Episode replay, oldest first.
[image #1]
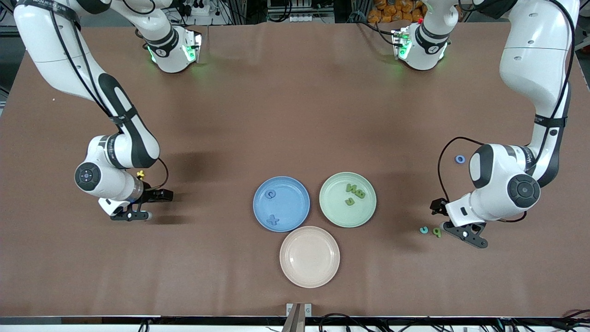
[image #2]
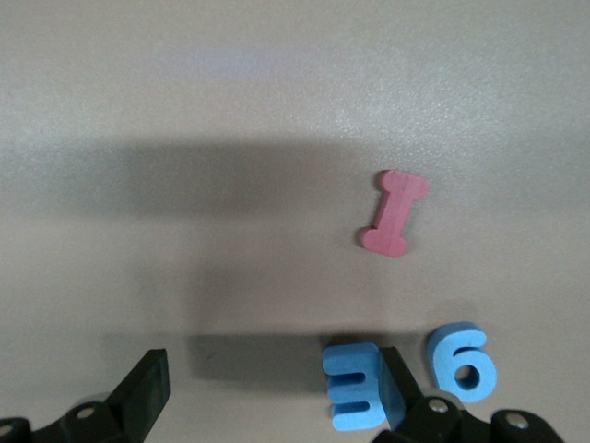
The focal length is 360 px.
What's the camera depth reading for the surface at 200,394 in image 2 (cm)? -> 15.8
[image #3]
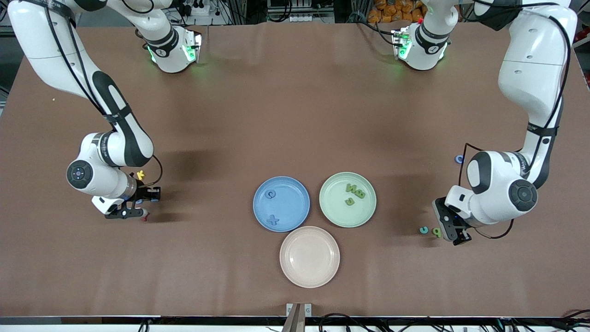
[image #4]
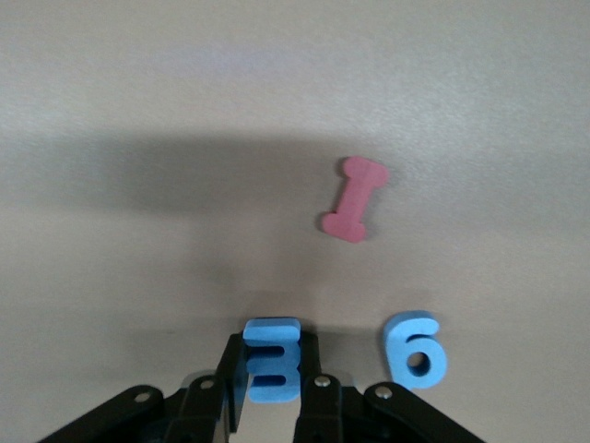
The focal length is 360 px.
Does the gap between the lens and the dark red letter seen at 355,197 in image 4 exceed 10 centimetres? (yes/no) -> Yes.
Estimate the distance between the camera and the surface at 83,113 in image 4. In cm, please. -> 14.1
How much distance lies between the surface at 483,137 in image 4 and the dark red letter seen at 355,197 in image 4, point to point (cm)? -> 5.5
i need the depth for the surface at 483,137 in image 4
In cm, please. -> 13.6
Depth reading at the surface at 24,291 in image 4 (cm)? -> 15.7
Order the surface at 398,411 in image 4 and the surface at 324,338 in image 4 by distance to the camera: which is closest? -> surface at 398,411 in image 4
